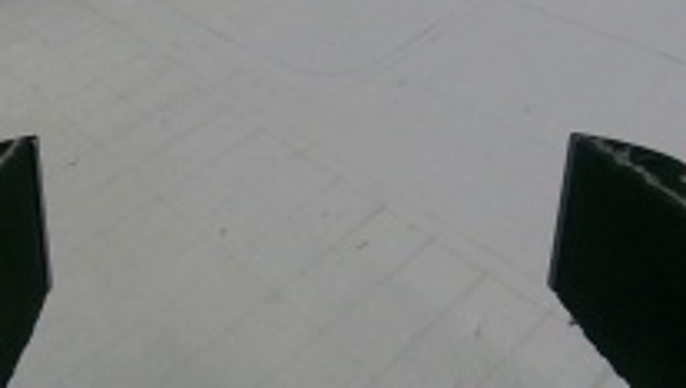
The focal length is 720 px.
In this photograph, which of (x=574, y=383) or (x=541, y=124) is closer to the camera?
(x=574, y=383)

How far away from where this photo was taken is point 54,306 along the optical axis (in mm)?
207

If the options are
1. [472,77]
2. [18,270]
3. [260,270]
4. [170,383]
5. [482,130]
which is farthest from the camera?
[472,77]

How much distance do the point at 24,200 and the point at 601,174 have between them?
2.98 inches

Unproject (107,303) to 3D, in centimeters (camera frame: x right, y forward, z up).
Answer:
(-7.0, 20.8, -3.3)

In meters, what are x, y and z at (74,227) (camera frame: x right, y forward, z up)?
(-0.090, 0.231, -0.011)

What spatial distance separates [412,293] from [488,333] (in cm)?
2.3

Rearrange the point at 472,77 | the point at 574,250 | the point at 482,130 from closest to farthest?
1. the point at 574,250
2. the point at 482,130
3. the point at 472,77

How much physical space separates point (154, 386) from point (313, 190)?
8.4 cm

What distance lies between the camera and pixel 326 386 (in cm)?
18.9

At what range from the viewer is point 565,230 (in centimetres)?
11.4

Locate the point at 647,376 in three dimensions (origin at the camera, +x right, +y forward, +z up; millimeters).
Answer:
(35, 94, -21)

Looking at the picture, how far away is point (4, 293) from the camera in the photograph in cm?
8.3

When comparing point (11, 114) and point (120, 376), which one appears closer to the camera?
point (120, 376)

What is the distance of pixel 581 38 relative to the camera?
300 mm

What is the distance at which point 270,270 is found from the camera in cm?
21.7

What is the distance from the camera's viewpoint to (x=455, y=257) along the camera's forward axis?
0.220 meters

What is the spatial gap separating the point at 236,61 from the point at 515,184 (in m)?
0.125

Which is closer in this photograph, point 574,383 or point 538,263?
point 574,383

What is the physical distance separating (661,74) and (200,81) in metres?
0.172

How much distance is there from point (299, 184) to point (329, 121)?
0.035 m

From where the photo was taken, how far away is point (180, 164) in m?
0.252

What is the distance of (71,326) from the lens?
20.2cm
